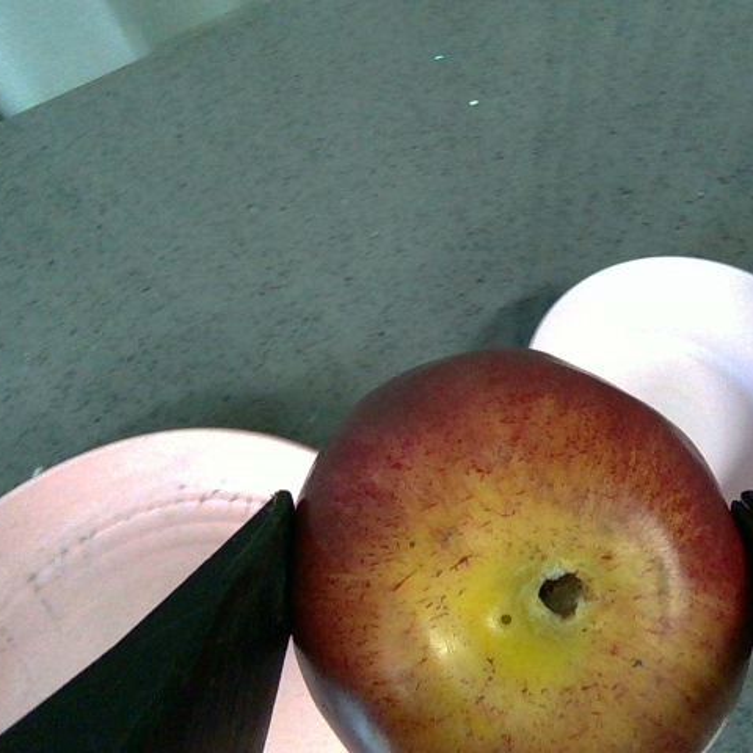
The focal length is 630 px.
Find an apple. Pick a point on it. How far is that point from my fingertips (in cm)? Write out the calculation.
Where the fingertips would meet: at (507, 517), depth ≈ 10.2 cm
Apple: at (521, 563), depth ≈ 7.9 cm
Forward = object depth − fingertip depth = 7.9 − 10.2 = -2.3 cm
Right of the fingertips ≈ 0.0 cm
Down from the fingertips ≈ 0.1 cm
Distance = √(forward² + right² + down²) = √((-2.3)² + 0.0² + 0.1²) = 2.3 cm
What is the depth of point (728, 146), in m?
0.334
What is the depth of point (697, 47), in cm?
37.0
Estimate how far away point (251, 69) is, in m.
0.376
